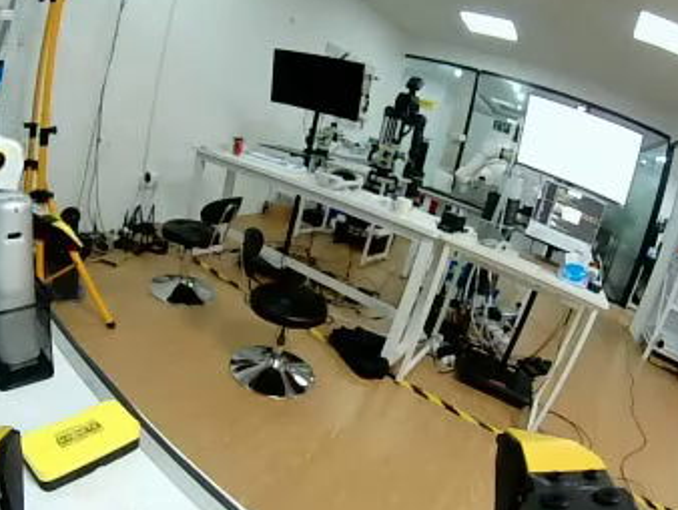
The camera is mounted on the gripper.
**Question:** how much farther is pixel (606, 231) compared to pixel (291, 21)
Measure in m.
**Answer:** 1.23 m behind.

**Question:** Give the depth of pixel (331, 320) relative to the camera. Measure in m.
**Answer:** 2.44 m or so.

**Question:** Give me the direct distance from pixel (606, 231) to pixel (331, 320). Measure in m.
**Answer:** 4.29 m or so.

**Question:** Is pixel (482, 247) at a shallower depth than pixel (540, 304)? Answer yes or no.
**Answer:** Yes

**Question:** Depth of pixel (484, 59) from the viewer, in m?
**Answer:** Looks like 5.07 m.

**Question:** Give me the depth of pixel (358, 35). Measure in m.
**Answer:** Roughly 4.46 m from the viewpoint.

